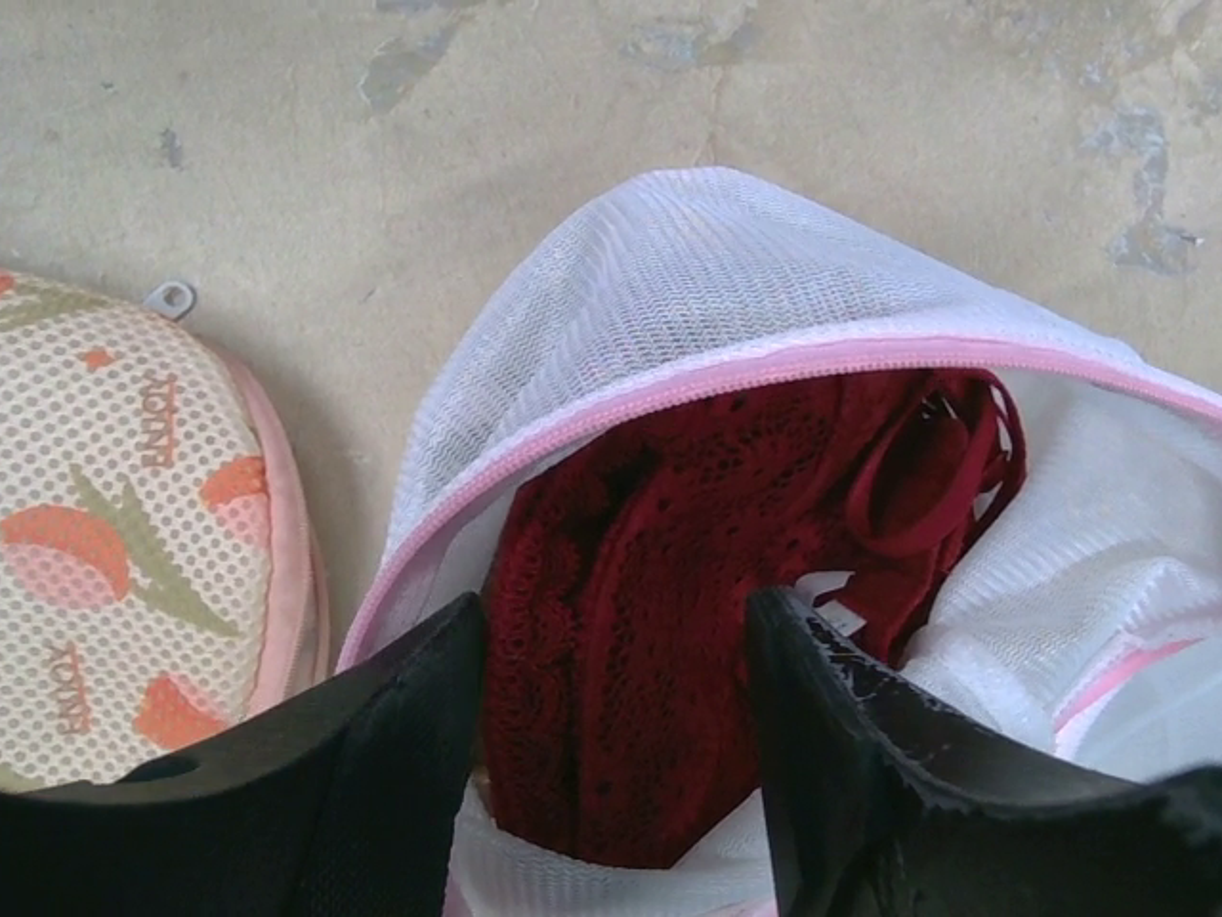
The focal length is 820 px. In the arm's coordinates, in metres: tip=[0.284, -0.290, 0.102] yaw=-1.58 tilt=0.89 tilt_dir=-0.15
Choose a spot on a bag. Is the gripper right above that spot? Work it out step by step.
Bag: pixel (88, 602)
Going straight down, the gripper lands at: (628, 604)
Error right in the image: about -0.115 m
Error up in the image: about -0.004 m
Image right, in the arm's axes = (cos(yaw), sin(yaw)) = (cos(-1.58), sin(-1.58)) = (-0.009, -1.000)
Image up, in the arm's axes = (-sin(yaw), cos(yaw)) = (1.000, -0.009)
Move = error right * image right + error up * image up = -0.115 * (-0.009, -1.000) + (-0.004) * (1.000, -0.009) = (-0.003, 0.115) m
Target = tip + move = (0.284, -0.290) + (-0.003, 0.115) = (0.281, -0.175) m
Distance to move = sqrt((-0.003)^2 + 0.115^2) = 0.115 m
Lined up (within 0.02 m)? 0.115 >= 0.02, so no
